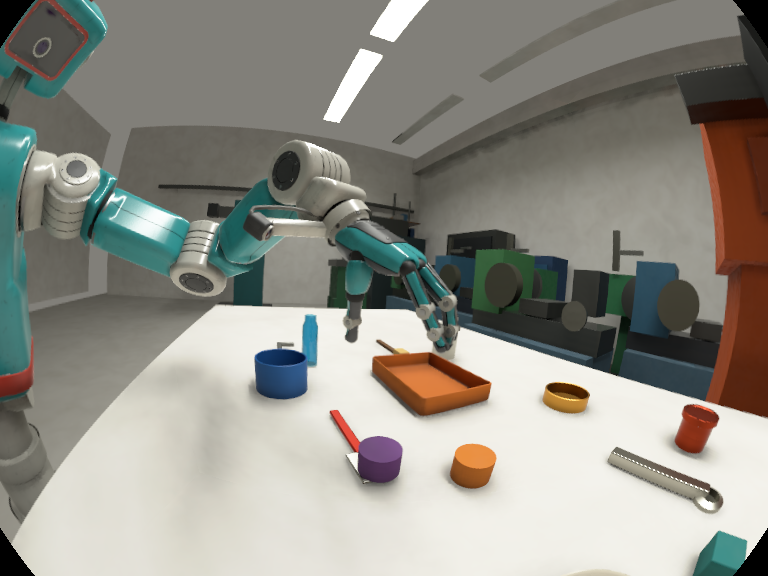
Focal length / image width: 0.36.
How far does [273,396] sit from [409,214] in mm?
7486

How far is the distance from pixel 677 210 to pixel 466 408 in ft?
13.211

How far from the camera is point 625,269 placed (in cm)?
267.3

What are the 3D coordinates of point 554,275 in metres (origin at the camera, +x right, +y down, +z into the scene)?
(2.420, -0.177, 3.353)

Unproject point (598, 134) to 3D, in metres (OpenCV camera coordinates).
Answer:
(3.312, -2.370, 2.811)

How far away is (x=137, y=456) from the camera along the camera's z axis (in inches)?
5.77

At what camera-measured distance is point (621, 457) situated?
17.2 centimetres

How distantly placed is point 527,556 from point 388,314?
1067 mm

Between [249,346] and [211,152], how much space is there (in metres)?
7.217

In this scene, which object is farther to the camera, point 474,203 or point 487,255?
point 474,203

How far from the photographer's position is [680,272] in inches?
74.79

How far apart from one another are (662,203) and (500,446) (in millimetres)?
4102

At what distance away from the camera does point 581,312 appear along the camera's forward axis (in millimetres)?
1435

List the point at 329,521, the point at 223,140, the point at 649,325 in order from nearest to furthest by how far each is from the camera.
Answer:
the point at 329,521 → the point at 649,325 → the point at 223,140

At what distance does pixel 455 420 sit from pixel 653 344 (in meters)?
2.213

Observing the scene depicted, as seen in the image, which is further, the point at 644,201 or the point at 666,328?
the point at 644,201

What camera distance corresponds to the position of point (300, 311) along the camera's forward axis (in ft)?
3.458

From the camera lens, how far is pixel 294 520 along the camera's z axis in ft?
0.470

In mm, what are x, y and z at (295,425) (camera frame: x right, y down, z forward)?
(-104, 161, 281)

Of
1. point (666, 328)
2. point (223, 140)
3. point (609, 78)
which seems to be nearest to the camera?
point (666, 328)

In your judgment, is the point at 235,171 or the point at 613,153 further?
the point at 235,171

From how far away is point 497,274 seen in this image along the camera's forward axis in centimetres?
209.5

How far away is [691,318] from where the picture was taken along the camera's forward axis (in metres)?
0.977
